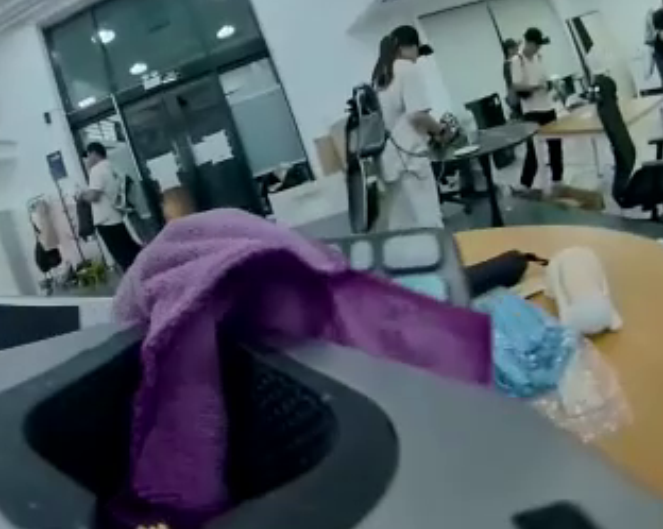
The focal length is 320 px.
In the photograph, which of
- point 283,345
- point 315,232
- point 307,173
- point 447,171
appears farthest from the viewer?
point 307,173

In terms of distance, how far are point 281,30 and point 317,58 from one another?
0.650 metres

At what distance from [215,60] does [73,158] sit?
8.848 feet

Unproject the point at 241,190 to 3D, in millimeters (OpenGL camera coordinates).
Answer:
(-1269, 1054, -4497)

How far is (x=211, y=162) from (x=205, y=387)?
4707mm

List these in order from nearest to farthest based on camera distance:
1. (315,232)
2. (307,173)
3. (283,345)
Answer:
1. (283,345)
2. (315,232)
3. (307,173)

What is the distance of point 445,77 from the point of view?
425.7 cm

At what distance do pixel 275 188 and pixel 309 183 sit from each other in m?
0.500

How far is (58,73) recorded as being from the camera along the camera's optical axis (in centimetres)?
306.3

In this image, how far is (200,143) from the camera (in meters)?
4.122

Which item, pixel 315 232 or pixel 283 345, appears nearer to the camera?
pixel 283 345

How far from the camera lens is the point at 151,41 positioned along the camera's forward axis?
11.113 feet

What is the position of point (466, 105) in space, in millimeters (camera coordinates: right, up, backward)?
(2001, 2018, -4308)

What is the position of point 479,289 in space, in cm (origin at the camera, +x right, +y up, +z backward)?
(25.8, -5.1, -60.8)

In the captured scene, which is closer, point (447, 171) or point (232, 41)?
point (447, 171)

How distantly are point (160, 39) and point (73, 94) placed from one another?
1.708 m

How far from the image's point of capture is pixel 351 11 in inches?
142.58

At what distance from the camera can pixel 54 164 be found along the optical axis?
3.345 metres

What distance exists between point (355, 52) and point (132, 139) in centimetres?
356.3

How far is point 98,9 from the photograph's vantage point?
2.907 metres

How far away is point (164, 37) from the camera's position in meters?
3.425

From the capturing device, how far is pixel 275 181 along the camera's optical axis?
4320mm
